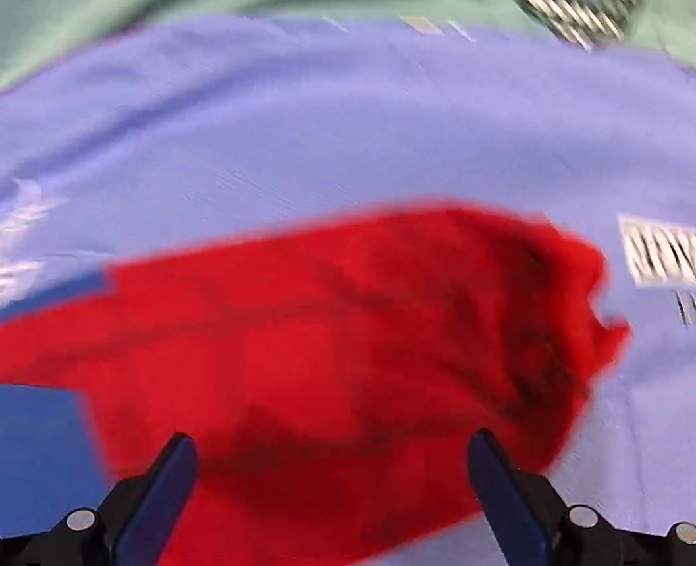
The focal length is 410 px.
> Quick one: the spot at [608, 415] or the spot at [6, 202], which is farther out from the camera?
the spot at [6, 202]
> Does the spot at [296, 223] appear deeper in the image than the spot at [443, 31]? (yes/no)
no
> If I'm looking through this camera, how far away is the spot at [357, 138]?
about 21.0 cm
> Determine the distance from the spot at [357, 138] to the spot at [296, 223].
about 6.2 cm
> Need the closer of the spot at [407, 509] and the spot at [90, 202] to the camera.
the spot at [407, 509]
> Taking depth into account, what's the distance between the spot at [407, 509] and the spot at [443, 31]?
about 27.7 cm
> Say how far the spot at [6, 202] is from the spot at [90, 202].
about 10.1 cm
